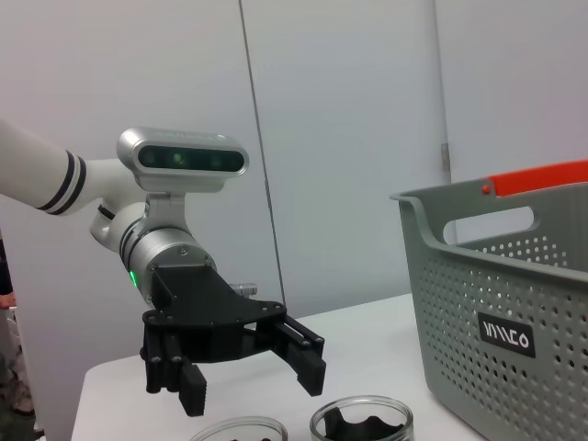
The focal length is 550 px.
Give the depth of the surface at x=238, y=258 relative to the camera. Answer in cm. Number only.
92.9
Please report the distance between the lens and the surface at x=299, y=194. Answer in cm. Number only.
93.6
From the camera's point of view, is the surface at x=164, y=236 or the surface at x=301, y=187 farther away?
surface at x=301, y=187
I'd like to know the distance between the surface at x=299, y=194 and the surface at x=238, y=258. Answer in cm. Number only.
14.8
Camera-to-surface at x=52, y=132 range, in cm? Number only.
85.7
